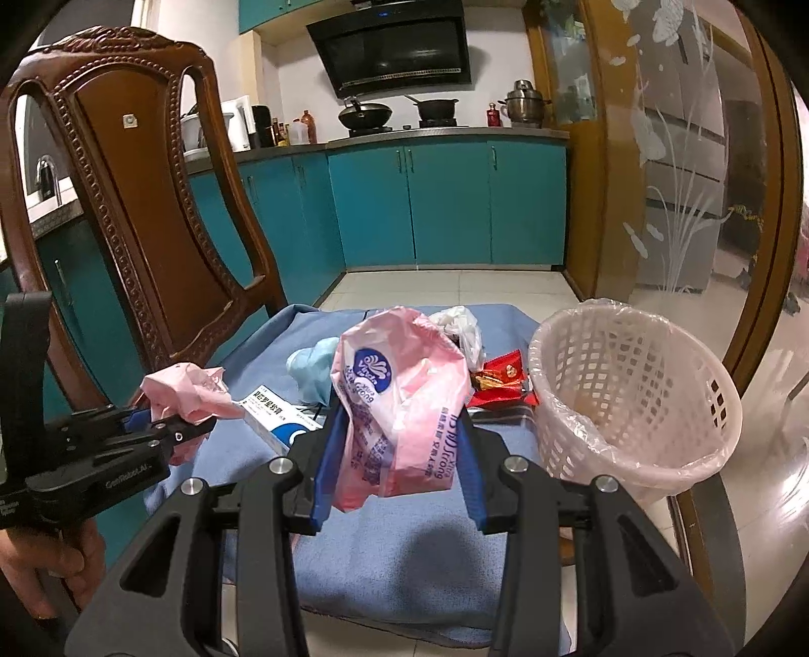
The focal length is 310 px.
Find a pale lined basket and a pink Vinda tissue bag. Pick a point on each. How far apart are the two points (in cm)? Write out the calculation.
Pale lined basket: at (632, 400), depth: about 37.8 cm
Pink Vinda tissue bag: at (405, 400), depth: about 10.7 cm
Gap in the image plane: about 37.1 cm
Depth gap = 37.8 - 10.7 = 27.1 cm
Distance = sqrt(gap in the image plane^2 + depth gap^2) = sqrt(37.1^2 + 27.1^2) = 45.9 cm
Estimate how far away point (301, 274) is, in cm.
133.9
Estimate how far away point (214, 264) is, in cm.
38.7
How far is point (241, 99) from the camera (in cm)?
84.1
